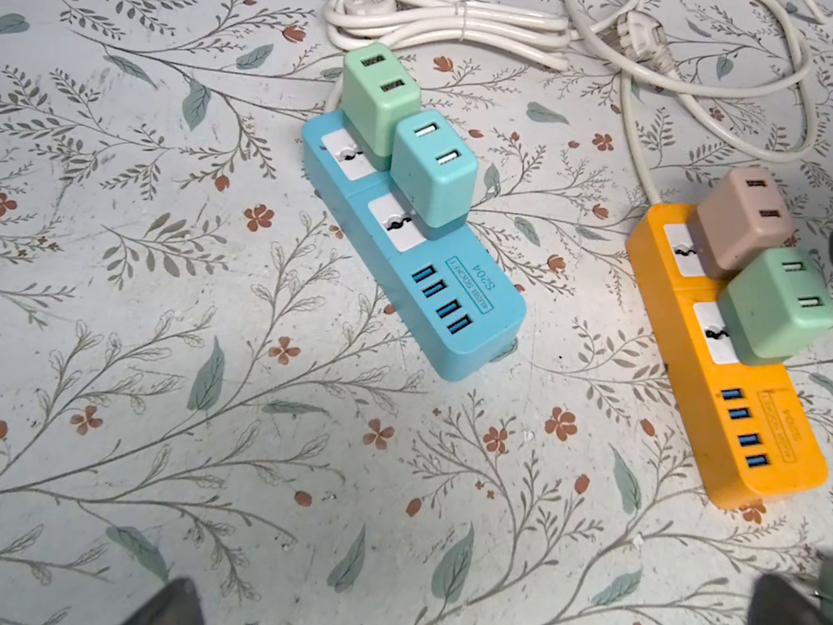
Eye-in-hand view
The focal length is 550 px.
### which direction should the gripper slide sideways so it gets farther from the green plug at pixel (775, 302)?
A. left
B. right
A. left

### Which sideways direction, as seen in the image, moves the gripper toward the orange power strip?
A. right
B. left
A. right

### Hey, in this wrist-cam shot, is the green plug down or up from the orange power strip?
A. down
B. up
B. up

